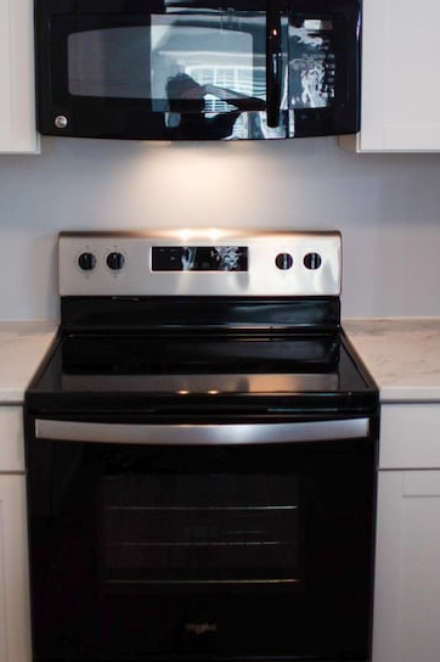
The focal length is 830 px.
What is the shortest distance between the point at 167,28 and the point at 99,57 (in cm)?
17

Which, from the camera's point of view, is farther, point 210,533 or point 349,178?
point 349,178

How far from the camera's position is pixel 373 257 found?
2307mm

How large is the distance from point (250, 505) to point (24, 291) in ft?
2.97

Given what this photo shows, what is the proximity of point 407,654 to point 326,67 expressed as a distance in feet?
4.40

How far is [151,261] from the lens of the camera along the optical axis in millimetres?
2194

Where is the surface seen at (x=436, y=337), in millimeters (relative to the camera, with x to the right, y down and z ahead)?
(564, 15, 2182)

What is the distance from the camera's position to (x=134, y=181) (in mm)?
2233

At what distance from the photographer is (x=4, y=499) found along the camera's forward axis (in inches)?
73.0

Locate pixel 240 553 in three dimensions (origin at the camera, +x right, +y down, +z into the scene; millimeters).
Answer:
(43, 476, 1865)

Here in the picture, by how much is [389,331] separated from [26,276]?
1004 mm

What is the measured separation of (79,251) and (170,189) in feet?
0.98

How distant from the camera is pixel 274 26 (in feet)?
5.92

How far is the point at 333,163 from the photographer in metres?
2.24

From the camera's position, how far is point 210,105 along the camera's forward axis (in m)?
1.85

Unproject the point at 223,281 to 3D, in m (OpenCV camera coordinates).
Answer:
(0.01, -0.13, 2.20)

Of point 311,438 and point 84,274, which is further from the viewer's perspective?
point 84,274

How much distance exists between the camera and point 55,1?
5.97ft

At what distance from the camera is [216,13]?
1.81 m

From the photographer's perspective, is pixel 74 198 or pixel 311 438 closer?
pixel 311 438

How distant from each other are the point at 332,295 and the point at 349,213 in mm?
239
